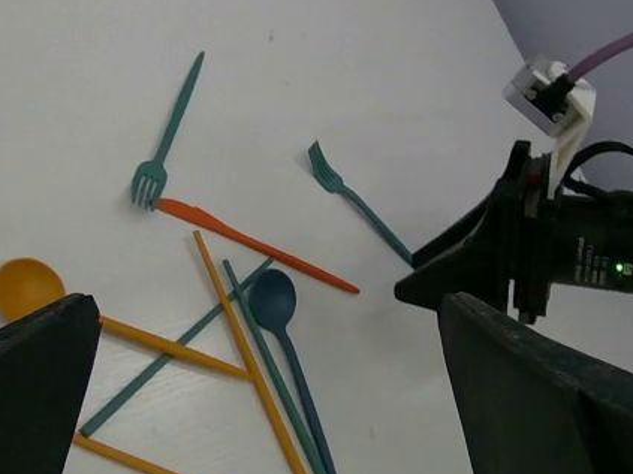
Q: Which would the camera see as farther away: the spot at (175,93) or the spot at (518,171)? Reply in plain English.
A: The spot at (175,93), by depth.
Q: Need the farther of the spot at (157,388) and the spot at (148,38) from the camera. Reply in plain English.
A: The spot at (148,38) is more distant.
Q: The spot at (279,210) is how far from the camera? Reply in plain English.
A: Close to 18.9 inches.
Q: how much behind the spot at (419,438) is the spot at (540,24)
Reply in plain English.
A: Around 16.9 inches, I think.
